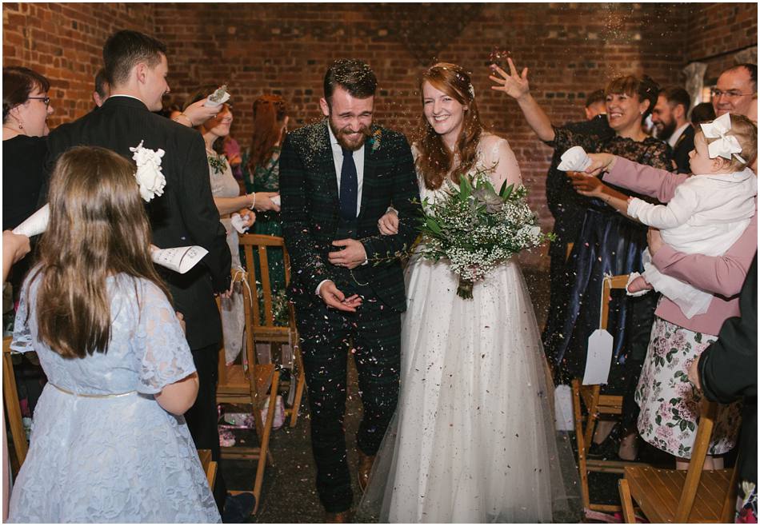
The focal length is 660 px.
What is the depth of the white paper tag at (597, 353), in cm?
290.4
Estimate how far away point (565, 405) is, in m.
3.701
